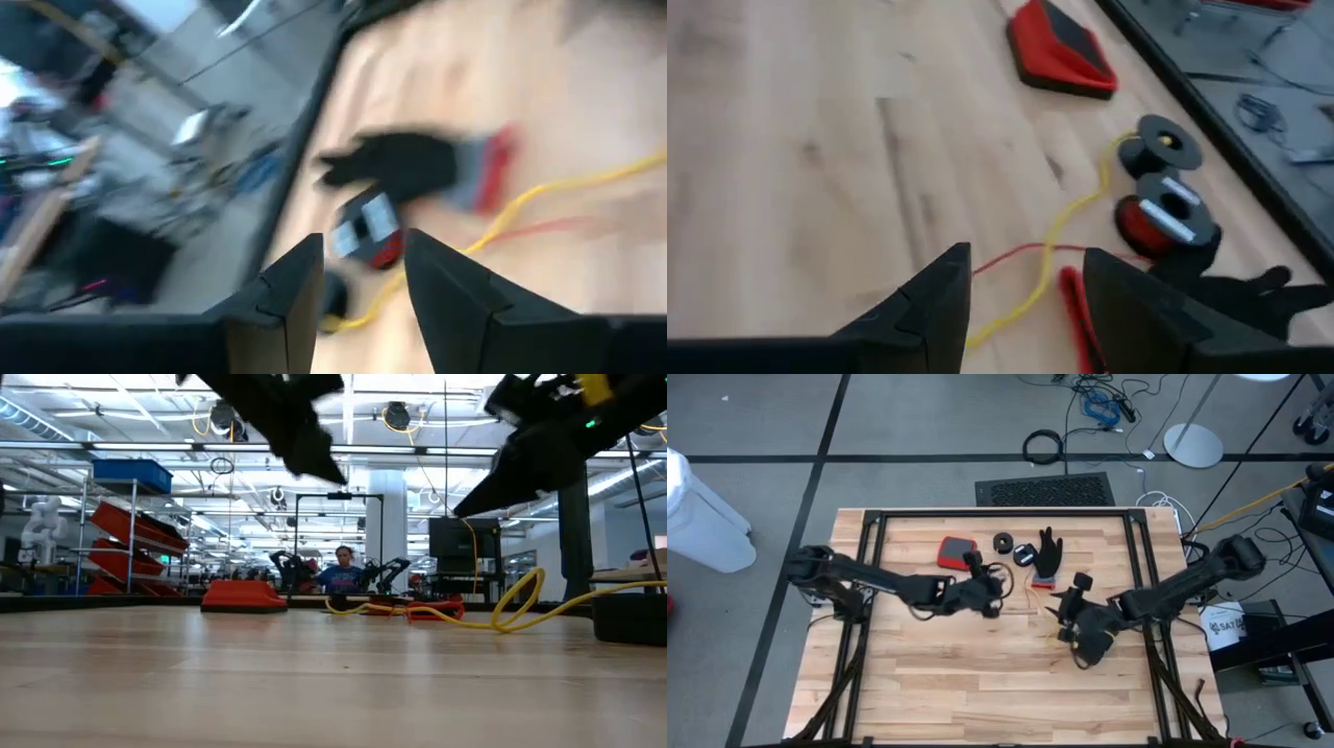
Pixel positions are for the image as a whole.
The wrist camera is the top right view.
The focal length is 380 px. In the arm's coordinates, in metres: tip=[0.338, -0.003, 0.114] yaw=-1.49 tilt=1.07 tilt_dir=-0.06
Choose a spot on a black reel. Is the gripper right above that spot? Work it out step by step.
Black reel: pixel (1161, 143)
Where the gripper would land: (958, 373)
Gap right in the image ≈ 0.166 m
Gap up in the image ≈ 0.195 m
Image right, in the arm's axes = (cos(yaw), sin(yaw)) = (cos(-1.49), sin(-1.49)) = (0.081, -0.997)
Image up, in the arm's axes = (-sin(yaw), cos(yaw)) = (0.997, 0.081)
Move = gap right × image right + gap up × image up = 0.166 × (0.081, -0.997) + 0.195 × (0.997, 0.081) = (0.208, -0.150) m
Goal = tip + move = (0.338, -0.003) + (0.208, -0.150) = (0.546, -0.153) m
Distance to move = √(0.208² + (-0.150)²) = 0.256 m
Lined up (within 0.02 m)? 0.256 ≥ 0.02, so no
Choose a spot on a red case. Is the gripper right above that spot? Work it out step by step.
Red case: pixel (1060, 48)
Where the gripper would land: (958, 373)
Gap right in the image ≈ 0.072 m
Gap up in the image ≈ 0.285 m
Image right, in the arm's axes = (cos(yaw), sin(yaw)) = (cos(-1.49), sin(-1.49)) = (0.081, -0.997)
Image up, in the arm's axes = (-sin(yaw), cos(yaw)) = (0.997, 0.081)
Move = gap right × image right + gap up × image up = 0.072 × (0.081, -0.997) + 0.285 × (0.997, 0.081) = (0.290, -0.049) m
Goal = tip + move = (0.338, -0.003) + (0.290, -0.049) = (0.628, -0.052) m
Distance to move = √(0.290² + (-0.049)²) = 0.294 m
Lined up (within 0.02 m)? 0.294 ≥ 0.02, so no
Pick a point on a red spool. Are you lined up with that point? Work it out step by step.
Red spool: pixel (1155, 218)
Where the gripper would land: (958, 373)
Gap right in the image ≈ 0.133 m
Gap up in the image ≈ 0.106 m
Image right, in the arm's axes = (cos(yaw), sin(yaw)) = (cos(-1.49), sin(-1.49)) = (0.081, -0.997)
Image up, in the arm's axes = (-sin(yaw), cos(yaw)) = (0.997, 0.081)
Move = gap right × image right + gap up × image up = 0.133 × (0.081, -0.997) + 0.106 × (0.997, 0.081) = (0.116, -0.124) m
Goal = tip + move = (0.338, -0.003) + (0.116, -0.124) = (0.454, -0.127) m
Distance to move = √(0.116² + (-0.124)²) = 0.170 m
Lined up (within 0.02 m)? 0.170 ≥ 0.02, so no
